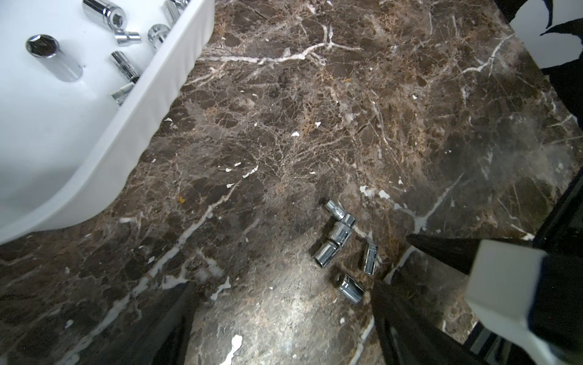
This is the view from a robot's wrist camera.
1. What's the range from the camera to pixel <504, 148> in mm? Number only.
292
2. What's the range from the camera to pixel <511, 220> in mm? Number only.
265
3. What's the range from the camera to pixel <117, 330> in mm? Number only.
137
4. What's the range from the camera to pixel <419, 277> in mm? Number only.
209
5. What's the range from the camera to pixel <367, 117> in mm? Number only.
237
